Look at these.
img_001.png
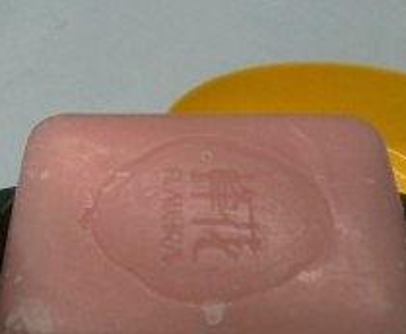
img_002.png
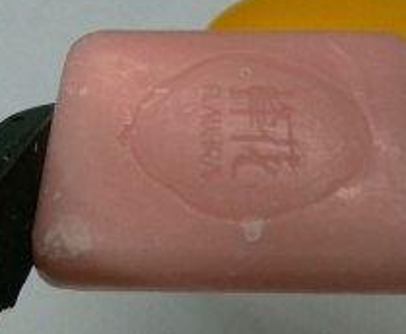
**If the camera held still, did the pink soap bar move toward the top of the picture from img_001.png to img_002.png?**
Yes.

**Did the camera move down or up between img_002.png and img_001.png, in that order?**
Up.

